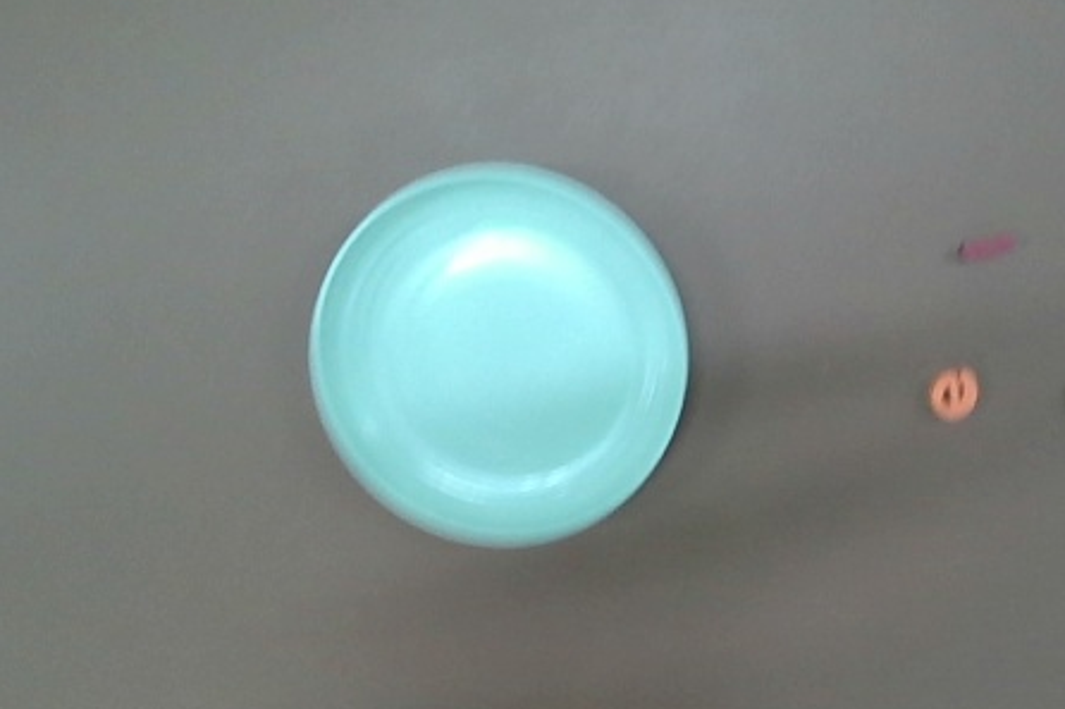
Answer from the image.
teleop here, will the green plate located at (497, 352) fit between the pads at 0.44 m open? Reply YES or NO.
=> YES
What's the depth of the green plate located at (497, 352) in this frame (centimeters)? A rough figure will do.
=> 50 cm.
